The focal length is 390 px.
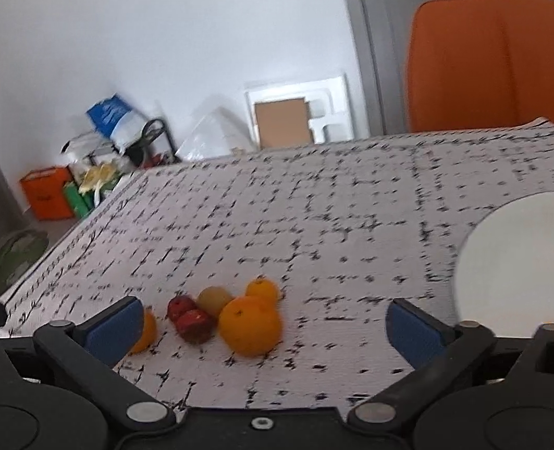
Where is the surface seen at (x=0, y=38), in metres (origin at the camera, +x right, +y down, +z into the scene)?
(-1.701, -1.134, 1.735)

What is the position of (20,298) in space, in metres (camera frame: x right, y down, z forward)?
(-0.265, 0.080, 0.335)

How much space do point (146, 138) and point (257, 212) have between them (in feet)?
4.914

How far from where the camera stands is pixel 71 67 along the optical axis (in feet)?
5.823

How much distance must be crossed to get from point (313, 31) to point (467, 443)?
1.608 metres

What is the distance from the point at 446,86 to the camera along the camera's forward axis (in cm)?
56.4

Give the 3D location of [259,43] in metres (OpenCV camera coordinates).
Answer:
(-0.068, -0.764, 1.513)

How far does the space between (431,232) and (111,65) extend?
1908 millimetres

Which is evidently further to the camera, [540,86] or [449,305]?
[540,86]

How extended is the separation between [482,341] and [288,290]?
0.677 feet

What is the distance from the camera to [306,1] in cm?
136.0

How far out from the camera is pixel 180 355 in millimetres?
249

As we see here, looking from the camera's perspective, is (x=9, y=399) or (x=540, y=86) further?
(x=540, y=86)

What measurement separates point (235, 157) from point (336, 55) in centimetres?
116.2

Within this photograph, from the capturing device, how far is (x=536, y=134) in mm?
373

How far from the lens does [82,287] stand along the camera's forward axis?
13.13 inches

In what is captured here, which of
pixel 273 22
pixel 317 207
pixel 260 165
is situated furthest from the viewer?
pixel 273 22

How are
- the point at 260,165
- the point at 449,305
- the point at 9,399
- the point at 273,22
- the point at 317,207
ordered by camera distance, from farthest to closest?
the point at 273,22
the point at 260,165
the point at 317,207
the point at 449,305
the point at 9,399

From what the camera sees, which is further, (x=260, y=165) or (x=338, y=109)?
(x=338, y=109)

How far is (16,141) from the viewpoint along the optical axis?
2161 mm

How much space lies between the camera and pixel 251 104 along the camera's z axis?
1649 millimetres

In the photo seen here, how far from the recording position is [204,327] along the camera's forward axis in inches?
9.96

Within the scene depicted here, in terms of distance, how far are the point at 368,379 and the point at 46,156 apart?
2537 mm
